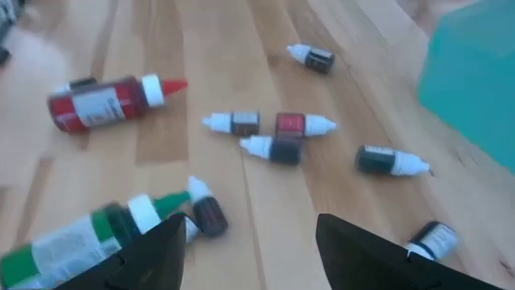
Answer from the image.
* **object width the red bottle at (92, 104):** 33mm.
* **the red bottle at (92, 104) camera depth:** 264mm.
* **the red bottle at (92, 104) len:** 120mm.
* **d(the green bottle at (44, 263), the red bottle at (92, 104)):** 141mm.
